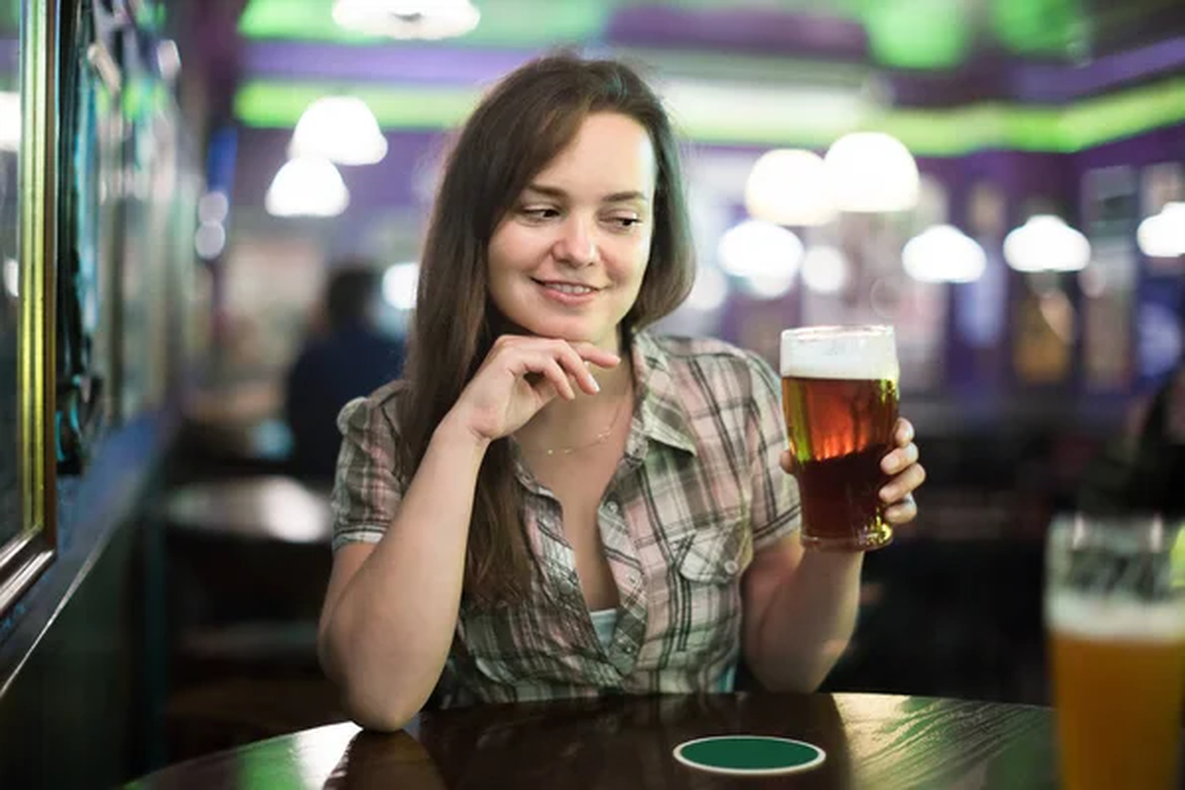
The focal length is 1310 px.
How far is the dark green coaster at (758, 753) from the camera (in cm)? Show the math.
Edges: (672, 755), (826, 755)
Actual size: about 15.7 cm
Apparent size = 826 - 672 = 154 px
Depth = focal length * actual size / apparent size = 1310 * 15.7 / 154 = 133.6 cm
